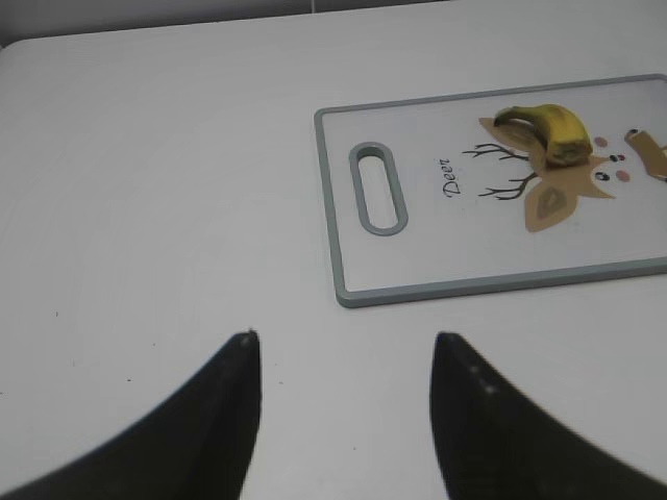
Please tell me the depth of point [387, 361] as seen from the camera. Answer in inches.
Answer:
I'd estimate 13.9 inches.
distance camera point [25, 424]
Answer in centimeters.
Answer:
About 33.9 centimeters.
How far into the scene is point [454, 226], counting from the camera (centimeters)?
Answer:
Its depth is about 41.8 centimeters.
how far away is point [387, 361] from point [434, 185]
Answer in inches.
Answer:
I'd say 6.7 inches.
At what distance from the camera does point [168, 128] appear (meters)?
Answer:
It's roughly 0.520 meters from the lens.
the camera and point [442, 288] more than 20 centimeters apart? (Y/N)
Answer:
Y
